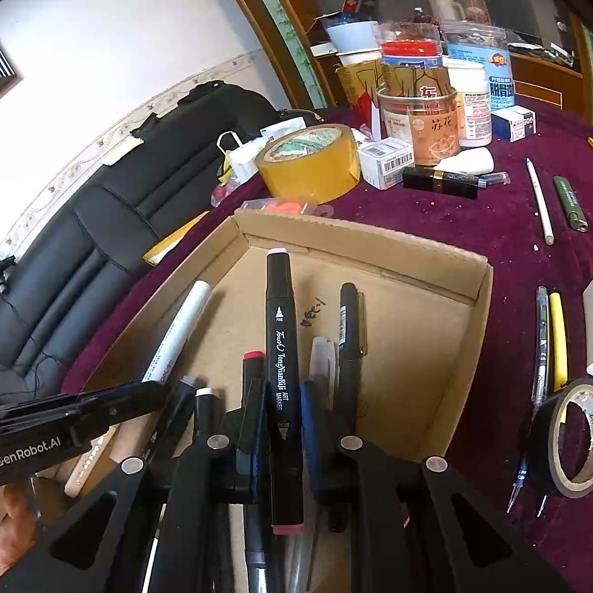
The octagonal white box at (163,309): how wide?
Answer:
no octagonal white box in this image
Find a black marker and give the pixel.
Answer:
(279,337)
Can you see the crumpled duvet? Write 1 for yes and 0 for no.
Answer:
0
